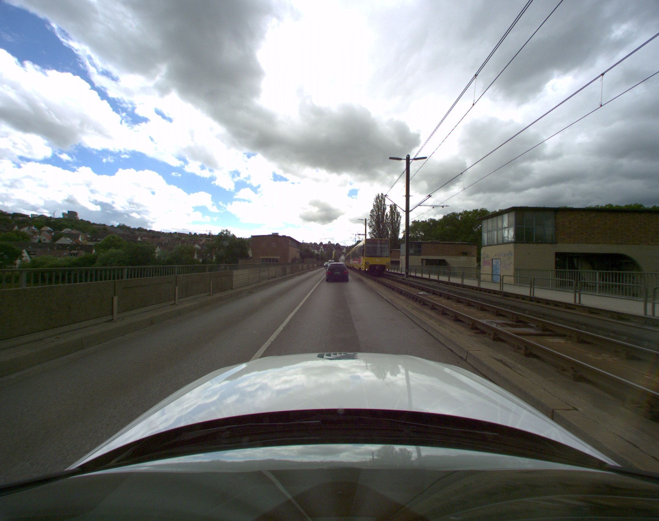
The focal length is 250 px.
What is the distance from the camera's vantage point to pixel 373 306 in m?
8.53

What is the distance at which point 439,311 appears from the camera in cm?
691

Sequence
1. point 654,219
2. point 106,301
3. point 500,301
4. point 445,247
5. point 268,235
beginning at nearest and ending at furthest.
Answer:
point 106,301 → point 500,301 → point 654,219 → point 445,247 → point 268,235

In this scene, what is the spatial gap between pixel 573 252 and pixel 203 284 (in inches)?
967

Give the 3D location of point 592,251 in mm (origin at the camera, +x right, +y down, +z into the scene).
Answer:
(17949, -529, 17118)

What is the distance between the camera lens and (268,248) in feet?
239

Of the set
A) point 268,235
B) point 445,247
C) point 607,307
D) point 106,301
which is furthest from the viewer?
point 268,235

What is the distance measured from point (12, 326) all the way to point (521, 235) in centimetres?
2272

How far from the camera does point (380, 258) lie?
77.1ft

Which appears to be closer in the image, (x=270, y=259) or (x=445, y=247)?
(x=445, y=247)

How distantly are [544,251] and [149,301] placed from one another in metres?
22.3

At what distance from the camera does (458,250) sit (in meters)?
44.4

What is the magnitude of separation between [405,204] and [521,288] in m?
9.31

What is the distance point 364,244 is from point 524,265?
489 inches

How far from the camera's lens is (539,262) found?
17.1 meters

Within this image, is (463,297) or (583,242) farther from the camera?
(583,242)

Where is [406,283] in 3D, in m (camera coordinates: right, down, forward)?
(4.66, 1.53, 15.96)

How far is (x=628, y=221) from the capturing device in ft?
56.2

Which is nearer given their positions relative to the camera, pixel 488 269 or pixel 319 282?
pixel 319 282

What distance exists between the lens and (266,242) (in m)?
72.9

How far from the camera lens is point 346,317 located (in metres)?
6.77

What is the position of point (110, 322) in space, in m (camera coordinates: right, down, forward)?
(-4.97, 1.39, 5.48)

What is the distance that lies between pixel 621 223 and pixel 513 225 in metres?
7.23
